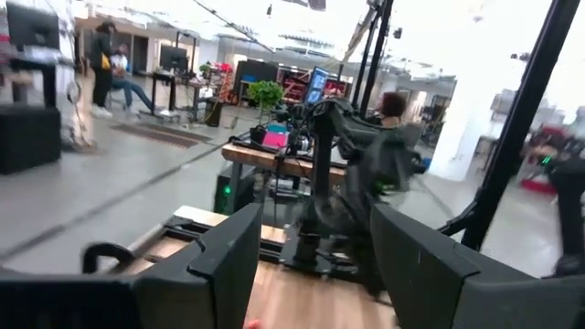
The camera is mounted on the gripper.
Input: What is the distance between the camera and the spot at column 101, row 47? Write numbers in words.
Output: Four hundred centimetres
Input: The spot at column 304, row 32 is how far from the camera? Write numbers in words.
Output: Four hundred seventy-seven centimetres
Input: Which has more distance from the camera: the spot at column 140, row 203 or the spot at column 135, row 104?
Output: The spot at column 135, row 104
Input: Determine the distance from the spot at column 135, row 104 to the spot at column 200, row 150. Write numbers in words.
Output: One hundred eighty-seven centimetres
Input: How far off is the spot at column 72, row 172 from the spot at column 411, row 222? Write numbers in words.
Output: Three hundred sixty-nine centimetres
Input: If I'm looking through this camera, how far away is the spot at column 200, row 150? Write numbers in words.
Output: Four hundred fifty-seven centimetres
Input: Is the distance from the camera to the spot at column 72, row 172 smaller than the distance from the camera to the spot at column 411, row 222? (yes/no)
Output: No
